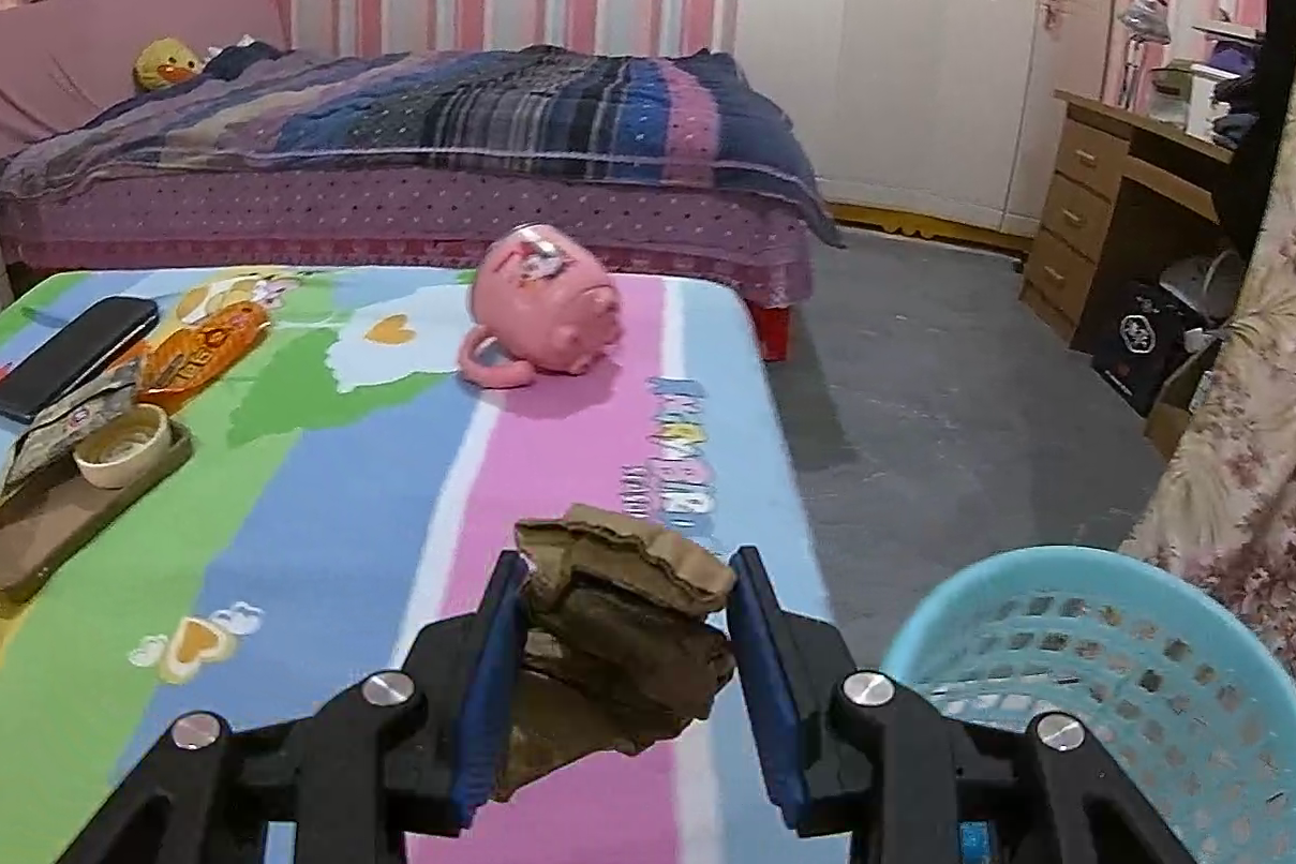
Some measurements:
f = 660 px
Before I do anything, I need to know how wide the pink mug at pixel (541, 301) is.
approximately 9.0 cm
What's the camera depth reading for the pink mug at pixel (541, 301)?
approximately 36.6 cm
Estimate the distance between the camera and the blue basket at pixel (1106, 639).
approximately 26.0 cm
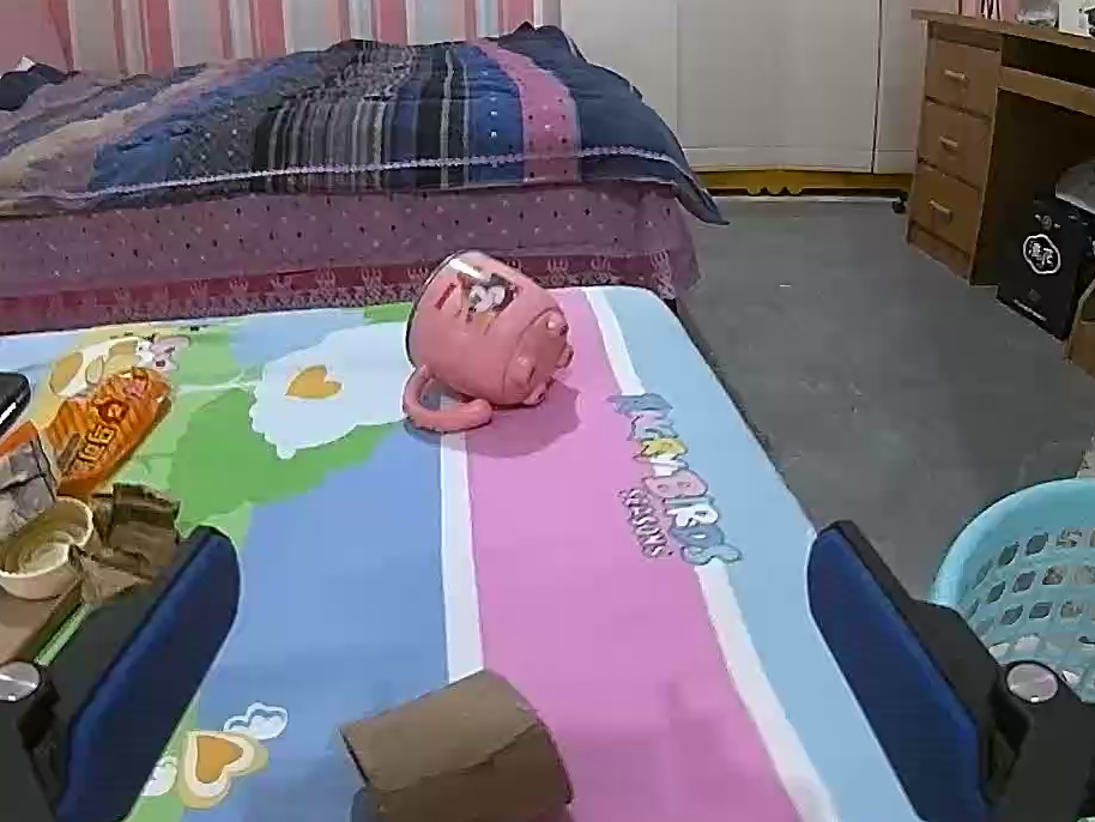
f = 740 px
Before I do anything, I need to know how wide the pink toy at pixel (486, 333) is.
approximately 9.1 cm
What's the camera depth reading for the pink toy at pixel (486, 333)?
approximately 39.2 cm
